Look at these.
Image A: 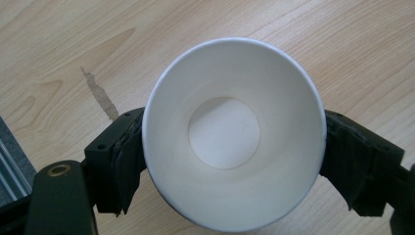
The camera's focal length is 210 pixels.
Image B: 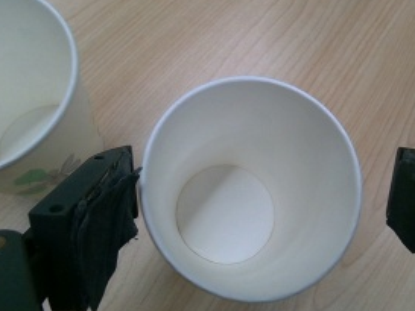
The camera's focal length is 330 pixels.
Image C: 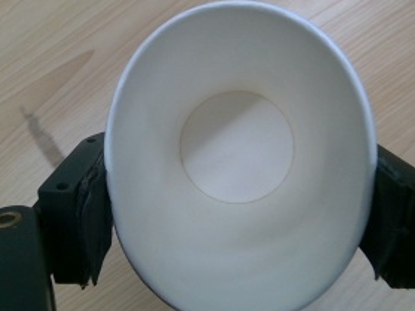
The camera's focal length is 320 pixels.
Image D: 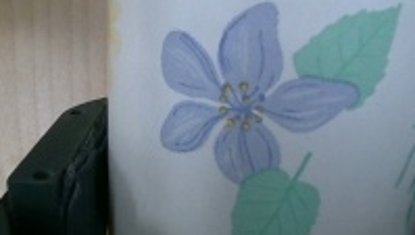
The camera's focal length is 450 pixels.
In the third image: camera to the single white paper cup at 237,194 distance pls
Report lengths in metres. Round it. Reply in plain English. From the lens, the single white paper cup at 237,194 is about 0.13 meters away.
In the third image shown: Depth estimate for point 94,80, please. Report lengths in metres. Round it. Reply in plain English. Seen from the camera, point 94,80 lies at a depth of 0.18 meters.
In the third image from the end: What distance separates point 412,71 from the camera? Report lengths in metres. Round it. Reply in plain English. The z-distance from the camera to point 412,71 is 0.22 meters.
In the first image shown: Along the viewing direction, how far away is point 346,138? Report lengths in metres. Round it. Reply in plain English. From where the picture was taken, point 346,138 is about 0.08 meters away.
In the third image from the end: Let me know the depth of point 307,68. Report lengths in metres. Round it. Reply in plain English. Point 307,68 is at a depth of 0.21 meters.
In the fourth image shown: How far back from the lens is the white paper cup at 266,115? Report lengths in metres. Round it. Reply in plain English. From the lens, the white paper cup at 266,115 is about 0.05 meters away.
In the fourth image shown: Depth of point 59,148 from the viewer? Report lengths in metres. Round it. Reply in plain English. In camera coordinates, point 59,148 has a depth of 0.07 meters.
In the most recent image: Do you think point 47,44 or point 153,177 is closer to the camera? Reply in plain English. From the camera's viewpoint, the closer of point 47,44 and point 153,177 is point 153,177.
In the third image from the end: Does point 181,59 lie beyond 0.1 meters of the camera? yes
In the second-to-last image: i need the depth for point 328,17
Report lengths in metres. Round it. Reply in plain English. In camera coordinates, point 328,17 has a depth of 0.19 meters.
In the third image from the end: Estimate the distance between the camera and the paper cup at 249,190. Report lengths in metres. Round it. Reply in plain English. Judging by eye, the paper cup at 249,190 is 0.17 meters from the camera.
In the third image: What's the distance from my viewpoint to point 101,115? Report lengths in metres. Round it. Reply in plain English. The distance between the lens and point 101,115 is 0.18 meters.
